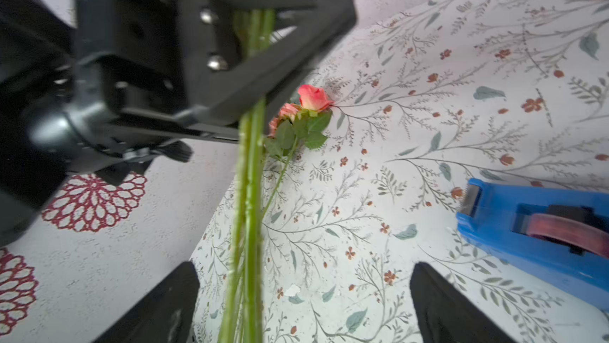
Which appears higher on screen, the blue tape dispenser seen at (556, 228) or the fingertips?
The blue tape dispenser seen at (556, 228)
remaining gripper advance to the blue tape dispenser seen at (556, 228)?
4.8 cm
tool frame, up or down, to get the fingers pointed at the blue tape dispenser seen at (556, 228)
Down
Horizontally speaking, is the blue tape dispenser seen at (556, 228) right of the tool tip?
Yes
